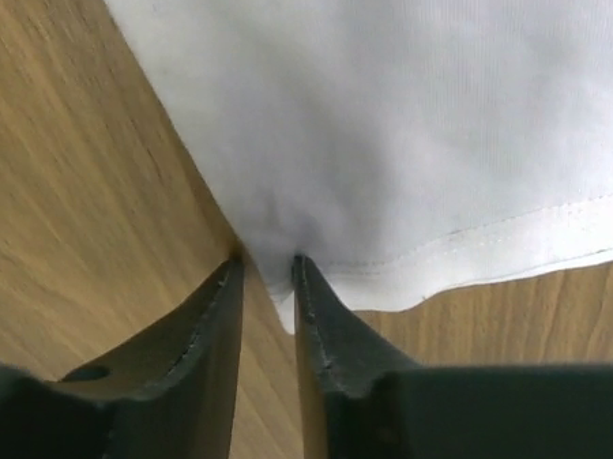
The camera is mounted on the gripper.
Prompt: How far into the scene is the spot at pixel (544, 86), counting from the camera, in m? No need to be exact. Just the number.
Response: 0.11

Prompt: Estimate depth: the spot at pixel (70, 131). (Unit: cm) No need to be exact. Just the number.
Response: 12

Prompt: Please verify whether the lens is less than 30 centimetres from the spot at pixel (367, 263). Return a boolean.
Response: true

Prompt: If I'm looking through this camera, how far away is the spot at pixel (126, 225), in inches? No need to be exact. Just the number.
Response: 5

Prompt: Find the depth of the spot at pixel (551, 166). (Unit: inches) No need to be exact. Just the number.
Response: 5

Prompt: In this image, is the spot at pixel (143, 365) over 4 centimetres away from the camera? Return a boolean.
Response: true

